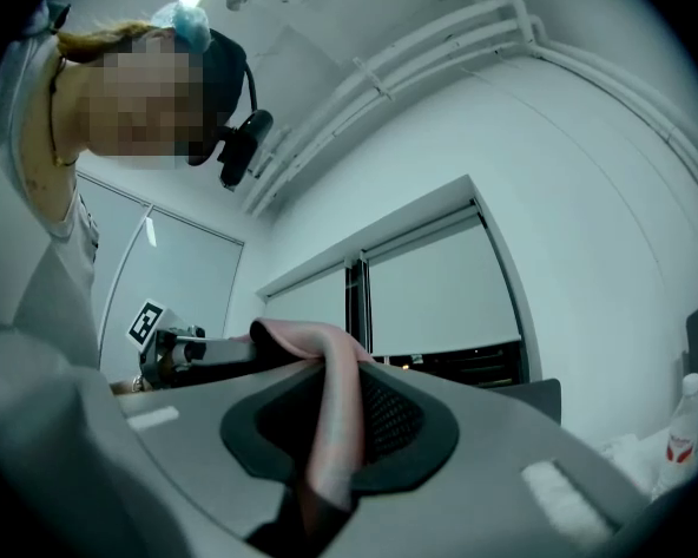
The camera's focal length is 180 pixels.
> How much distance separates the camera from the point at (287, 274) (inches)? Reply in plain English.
Relative to the camera, the point at (287, 274) sits at a depth of 56.7 inches.
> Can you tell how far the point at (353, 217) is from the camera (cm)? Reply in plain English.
The point at (353, 217) lies at roughly 104.1 centimeters from the camera.
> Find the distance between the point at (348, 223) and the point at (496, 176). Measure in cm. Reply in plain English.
From the point at (348, 223) to the point at (496, 176) it is 79.0 centimeters.
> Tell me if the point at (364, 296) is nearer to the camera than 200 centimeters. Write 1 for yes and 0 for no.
1
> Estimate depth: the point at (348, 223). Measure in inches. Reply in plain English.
The point at (348, 223) is at a depth of 41.3 inches.
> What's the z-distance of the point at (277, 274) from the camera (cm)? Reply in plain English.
From the viewpoint of this photo, the point at (277, 274) is 155.2 centimeters away.
